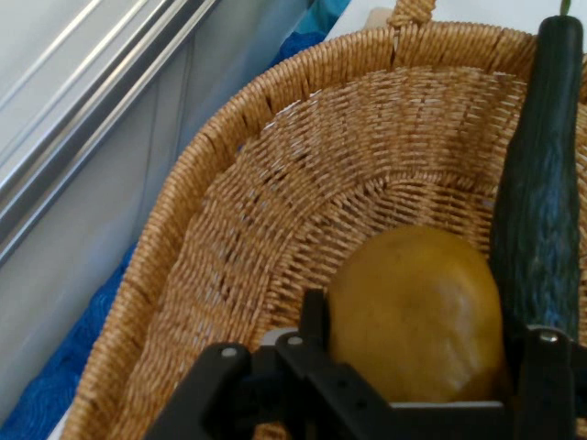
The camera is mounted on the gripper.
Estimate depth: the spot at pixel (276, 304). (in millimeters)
It's roughly 276 millimeters from the lens.
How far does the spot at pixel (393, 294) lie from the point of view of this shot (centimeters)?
Maybe 15.0 centimeters.
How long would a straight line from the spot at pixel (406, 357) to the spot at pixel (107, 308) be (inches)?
roughly 17.8 inches
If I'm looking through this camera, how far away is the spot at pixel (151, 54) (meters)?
It's 0.428 meters away.
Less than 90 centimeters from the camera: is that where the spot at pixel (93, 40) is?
yes
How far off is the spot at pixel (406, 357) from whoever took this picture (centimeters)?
14.1 centimeters from the camera.
